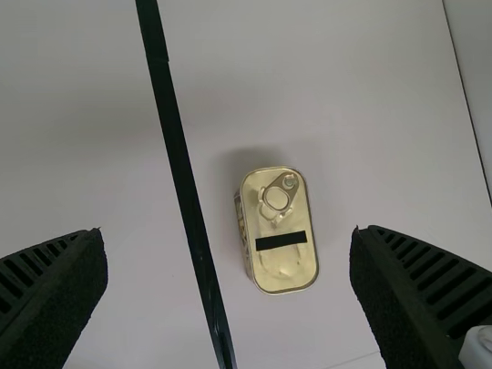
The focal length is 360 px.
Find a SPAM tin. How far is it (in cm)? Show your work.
Position in the image: (281, 237)
Opposite edges: (266, 169), (286, 293)
Apparent size = √((286 - 266)² + (293 - 169)²) = 126 px
Physical size ≈ 10.1 cm
Distance from the camera = focal length · physical size / apparent size = 360 · 10.1 / 126 = 28.9 cm
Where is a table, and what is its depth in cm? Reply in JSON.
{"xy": [372, 106], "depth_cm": 36.3}
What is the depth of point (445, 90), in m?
0.379
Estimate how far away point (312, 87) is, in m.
0.352
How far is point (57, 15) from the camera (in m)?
0.313
